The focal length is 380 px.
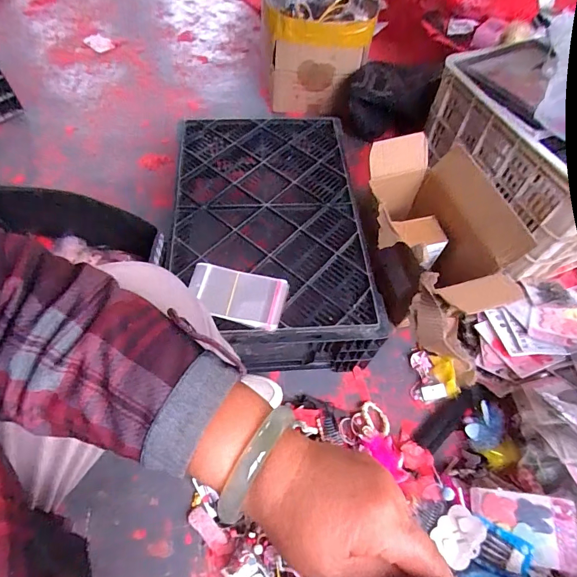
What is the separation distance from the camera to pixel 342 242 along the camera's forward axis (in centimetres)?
74.6

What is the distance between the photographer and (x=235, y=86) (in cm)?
129.6

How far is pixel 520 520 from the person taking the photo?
0.60m

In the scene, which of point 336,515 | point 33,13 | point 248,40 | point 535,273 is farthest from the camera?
point 33,13

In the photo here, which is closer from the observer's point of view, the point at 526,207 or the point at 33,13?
the point at 526,207

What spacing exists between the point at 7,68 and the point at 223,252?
1426 mm

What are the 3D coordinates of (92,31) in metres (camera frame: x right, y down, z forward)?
(-0.815, -1.070, 1.578)

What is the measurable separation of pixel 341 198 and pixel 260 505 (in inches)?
26.73

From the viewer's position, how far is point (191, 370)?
240mm

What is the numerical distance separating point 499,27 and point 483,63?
0.41 m

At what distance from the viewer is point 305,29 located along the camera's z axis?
3.262 feet

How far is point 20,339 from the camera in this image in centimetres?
22.6

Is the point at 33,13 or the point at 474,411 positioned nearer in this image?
the point at 474,411

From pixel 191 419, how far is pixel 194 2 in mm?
1917

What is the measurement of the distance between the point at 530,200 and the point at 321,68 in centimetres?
67.4

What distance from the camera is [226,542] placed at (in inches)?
24.82

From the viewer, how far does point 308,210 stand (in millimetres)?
795

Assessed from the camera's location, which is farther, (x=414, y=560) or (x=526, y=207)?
(x=526, y=207)

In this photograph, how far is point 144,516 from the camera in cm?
65.1

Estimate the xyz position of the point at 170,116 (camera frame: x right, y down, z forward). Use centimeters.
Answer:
(-37.8, -55.5, 122.4)

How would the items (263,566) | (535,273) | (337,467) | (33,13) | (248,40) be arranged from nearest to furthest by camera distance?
(337,467)
(263,566)
(535,273)
(248,40)
(33,13)

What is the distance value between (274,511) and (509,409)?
2.267ft

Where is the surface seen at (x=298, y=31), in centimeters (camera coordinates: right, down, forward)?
(2.5, -67.3, 99.7)
